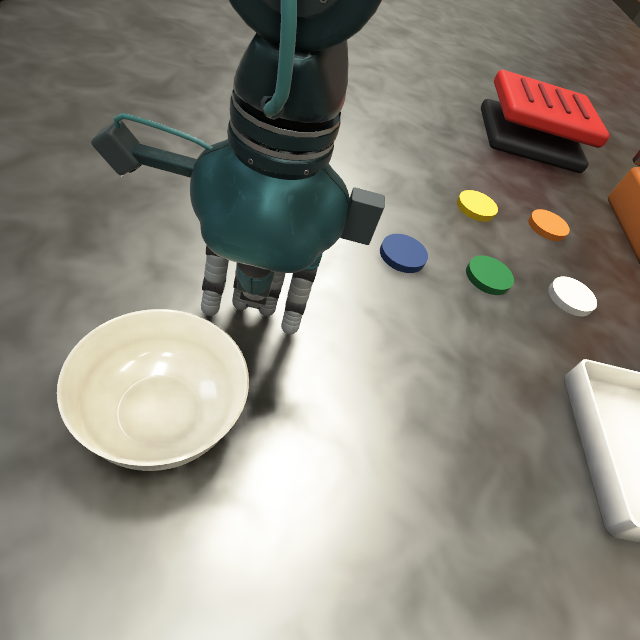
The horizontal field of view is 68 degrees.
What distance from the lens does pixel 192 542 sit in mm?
292

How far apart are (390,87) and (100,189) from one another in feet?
1.736

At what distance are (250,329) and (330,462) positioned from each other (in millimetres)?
132

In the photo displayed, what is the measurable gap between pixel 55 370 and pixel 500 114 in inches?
29.22

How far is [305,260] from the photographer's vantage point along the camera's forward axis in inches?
11.13

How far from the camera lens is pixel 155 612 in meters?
0.265

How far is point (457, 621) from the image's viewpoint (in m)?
0.297

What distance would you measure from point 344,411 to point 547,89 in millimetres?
671

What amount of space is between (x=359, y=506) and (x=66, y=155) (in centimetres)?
45.3

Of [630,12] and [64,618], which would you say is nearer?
[64,618]

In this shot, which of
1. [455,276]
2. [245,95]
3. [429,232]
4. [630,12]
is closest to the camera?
[245,95]

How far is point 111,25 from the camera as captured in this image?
70.1 centimetres

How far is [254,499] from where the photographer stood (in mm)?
316

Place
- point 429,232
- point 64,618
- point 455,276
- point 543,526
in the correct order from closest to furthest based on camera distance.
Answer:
1. point 64,618
2. point 543,526
3. point 455,276
4. point 429,232

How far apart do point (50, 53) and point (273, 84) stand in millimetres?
577

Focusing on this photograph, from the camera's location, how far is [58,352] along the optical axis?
0.351 metres

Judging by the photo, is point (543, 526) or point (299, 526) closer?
point (299, 526)

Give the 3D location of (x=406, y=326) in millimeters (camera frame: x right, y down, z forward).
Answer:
(82, 6, 449)

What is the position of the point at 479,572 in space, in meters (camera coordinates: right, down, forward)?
(0.108, 0.171, 0.319)

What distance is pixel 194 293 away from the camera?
1.364ft

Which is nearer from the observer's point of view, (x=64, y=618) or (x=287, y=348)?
(x=64, y=618)

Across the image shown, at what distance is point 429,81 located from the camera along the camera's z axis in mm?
841

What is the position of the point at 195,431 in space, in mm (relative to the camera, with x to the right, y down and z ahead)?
(-87, 78, 328)
